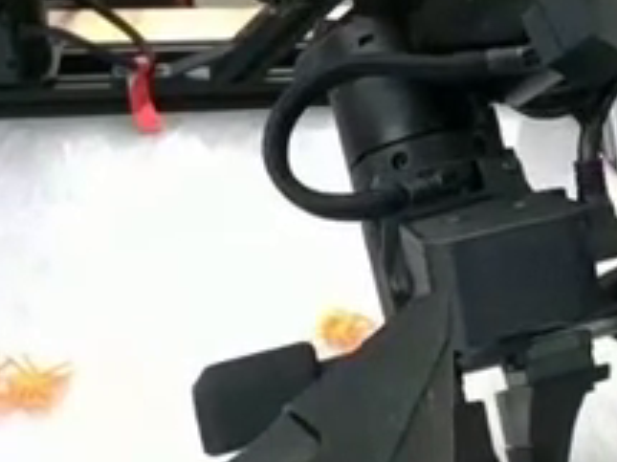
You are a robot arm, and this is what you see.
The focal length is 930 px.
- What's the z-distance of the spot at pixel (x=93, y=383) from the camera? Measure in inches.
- 15.7 inches
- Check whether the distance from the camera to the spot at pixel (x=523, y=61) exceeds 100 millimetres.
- yes
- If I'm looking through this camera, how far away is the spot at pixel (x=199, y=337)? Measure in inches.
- 16.6 inches
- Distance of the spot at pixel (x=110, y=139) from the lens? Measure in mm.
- 563 millimetres
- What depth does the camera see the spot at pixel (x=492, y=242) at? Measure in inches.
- 10.4 inches
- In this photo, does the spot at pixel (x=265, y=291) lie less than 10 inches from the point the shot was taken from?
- no
